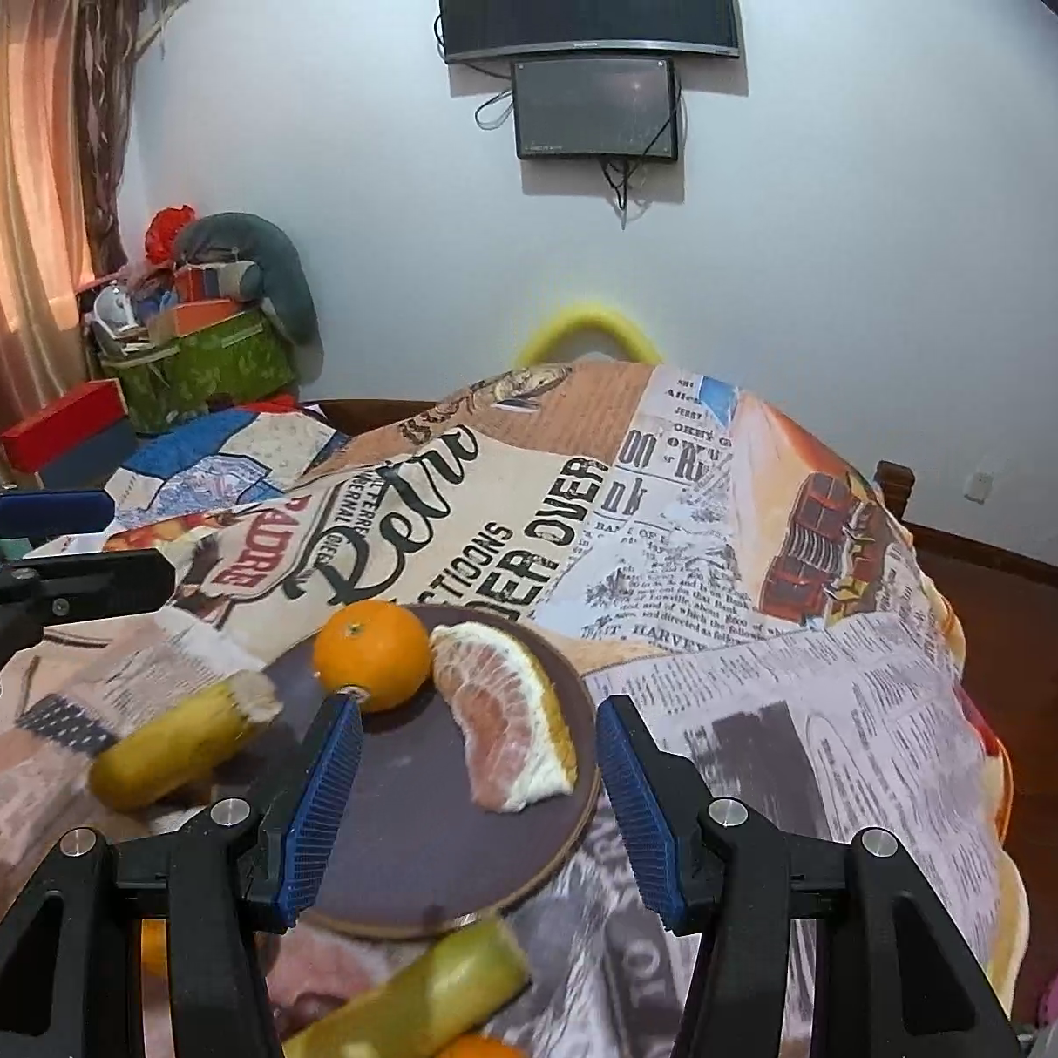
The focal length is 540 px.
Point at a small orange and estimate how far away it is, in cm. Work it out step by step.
Pixel: (370, 647)
Edges: (323, 626), (425, 681)
Apparent span = sqrt((425 - 323)**2 + (681 - 626)**2) = 116 px
Physical span ~ 6.1 cm
Depth = focal length * physical span / apparent span = 540 * 6.1 / 116 = 28.4 cm
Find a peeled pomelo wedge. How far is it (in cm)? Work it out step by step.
Pixel: (501, 698)
Edges: (459, 725), (554, 693)
Apparent span = sqrt((554 - 459)**2 + (725 - 693)**2) = 100 px
Physical span ~ 5.1 cm
Depth = focal length * physical span / apparent span = 540 * 5.1 / 100 = 27.5 cm
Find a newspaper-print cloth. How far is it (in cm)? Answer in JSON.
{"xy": [700, 556], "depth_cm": 38.3}
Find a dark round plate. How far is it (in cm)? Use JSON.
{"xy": [419, 859], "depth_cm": 21.5}
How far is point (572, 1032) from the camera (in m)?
0.147
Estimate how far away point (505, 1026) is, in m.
0.152
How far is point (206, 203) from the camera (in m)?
1.394
